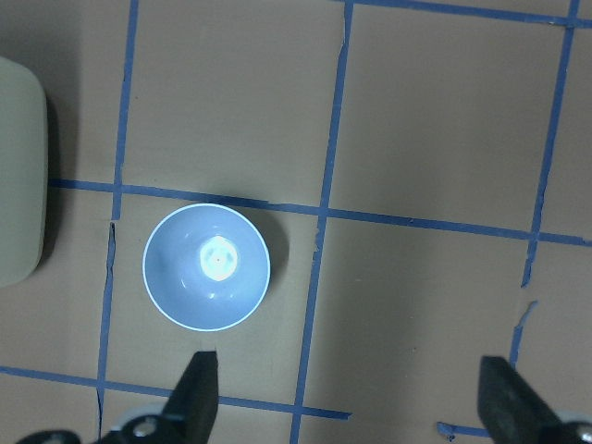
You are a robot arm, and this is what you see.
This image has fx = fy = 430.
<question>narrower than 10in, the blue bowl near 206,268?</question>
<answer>Yes.</answer>
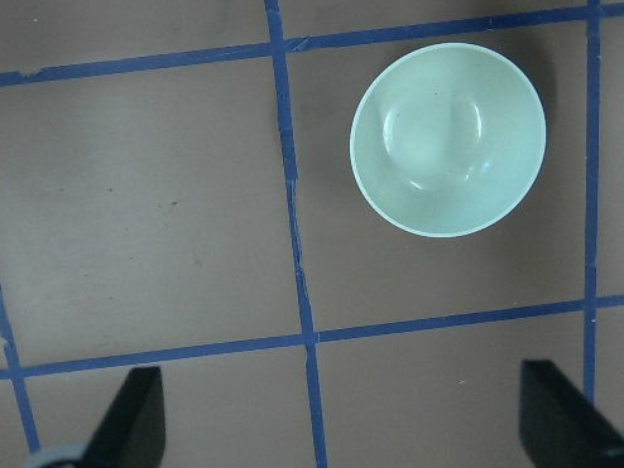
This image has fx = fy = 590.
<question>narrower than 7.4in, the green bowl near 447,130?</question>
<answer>Yes.</answer>
